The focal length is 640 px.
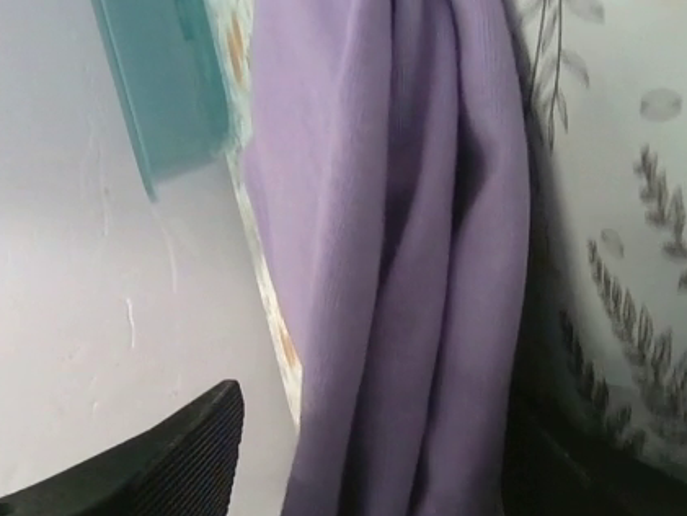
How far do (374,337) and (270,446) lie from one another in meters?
0.70

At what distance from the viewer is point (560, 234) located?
0.360 ft

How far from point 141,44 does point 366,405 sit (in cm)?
49.5

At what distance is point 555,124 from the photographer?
4.10 inches

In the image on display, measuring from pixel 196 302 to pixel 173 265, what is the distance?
4.9 cm

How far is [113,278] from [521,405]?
2.155 ft

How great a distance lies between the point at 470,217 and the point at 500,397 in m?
0.03

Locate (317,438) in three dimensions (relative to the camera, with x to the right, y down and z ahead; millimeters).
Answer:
(-5, 32, 113)

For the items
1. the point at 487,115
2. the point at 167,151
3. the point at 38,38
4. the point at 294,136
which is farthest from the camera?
the point at 38,38

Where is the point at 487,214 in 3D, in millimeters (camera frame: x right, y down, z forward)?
(25, -8, 113)

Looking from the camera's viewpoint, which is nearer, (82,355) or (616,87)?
(616,87)

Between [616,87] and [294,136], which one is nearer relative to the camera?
[616,87]

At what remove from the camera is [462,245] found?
0.12 metres

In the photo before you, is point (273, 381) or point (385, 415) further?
point (273, 381)

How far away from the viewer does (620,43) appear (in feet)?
0.28

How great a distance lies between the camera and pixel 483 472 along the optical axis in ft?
0.38

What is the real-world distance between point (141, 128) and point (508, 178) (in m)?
0.48

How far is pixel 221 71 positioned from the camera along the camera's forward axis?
1.673 feet

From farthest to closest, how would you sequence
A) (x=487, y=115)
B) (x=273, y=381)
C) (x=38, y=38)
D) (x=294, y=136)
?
1. (x=273, y=381)
2. (x=38, y=38)
3. (x=294, y=136)
4. (x=487, y=115)

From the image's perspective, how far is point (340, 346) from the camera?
0.372ft

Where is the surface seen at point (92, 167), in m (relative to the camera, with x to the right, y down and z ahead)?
(-0.266, -0.095, 0.701)

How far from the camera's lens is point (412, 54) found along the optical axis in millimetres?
116

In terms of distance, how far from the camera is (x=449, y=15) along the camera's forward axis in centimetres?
11.7
